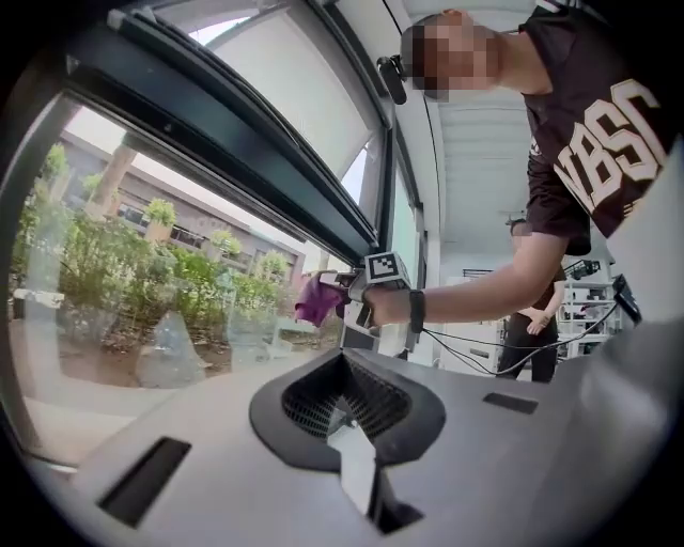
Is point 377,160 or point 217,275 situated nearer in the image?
point 217,275

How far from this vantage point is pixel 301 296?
35.4cm

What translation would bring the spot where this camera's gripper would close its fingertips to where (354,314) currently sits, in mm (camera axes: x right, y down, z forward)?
(16, 26, 180)

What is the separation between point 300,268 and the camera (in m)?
0.415

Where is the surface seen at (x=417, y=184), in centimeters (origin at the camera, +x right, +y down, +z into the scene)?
(98.5, -113.2, 183.2)

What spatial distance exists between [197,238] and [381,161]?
0.731 metres

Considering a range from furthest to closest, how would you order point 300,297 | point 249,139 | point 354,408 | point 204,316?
point 300,297 > point 204,316 > point 249,139 > point 354,408

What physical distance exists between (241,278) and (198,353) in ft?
0.554

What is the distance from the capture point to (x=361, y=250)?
0.489m

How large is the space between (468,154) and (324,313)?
2.383m

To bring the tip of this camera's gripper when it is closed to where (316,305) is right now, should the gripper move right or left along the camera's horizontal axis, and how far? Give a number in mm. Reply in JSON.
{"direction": "left", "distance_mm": 62}

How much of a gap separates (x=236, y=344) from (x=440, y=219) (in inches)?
118.09

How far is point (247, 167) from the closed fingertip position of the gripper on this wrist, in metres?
0.258

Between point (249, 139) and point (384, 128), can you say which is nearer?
point (249, 139)

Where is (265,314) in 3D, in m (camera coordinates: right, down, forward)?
(-0.173, 0.099, 0.343)

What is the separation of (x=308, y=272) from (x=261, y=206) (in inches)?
8.37

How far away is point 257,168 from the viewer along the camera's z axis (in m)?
0.196

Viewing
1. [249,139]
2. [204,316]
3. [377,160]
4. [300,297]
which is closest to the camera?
[249,139]

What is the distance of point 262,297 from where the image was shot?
33.5 cm

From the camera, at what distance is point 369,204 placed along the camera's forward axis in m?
0.590

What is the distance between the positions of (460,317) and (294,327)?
0.380 m

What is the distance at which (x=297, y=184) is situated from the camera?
262 mm

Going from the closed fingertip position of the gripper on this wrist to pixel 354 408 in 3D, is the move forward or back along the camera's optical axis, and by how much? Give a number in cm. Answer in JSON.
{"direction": "back", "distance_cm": 2.7}

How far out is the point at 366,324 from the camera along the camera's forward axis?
28.4 centimetres

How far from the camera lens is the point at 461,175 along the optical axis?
1.698 meters

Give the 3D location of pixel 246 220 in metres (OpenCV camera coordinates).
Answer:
(-0.186, -0.100, 0.283)

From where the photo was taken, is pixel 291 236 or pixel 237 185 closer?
pixel 237 185
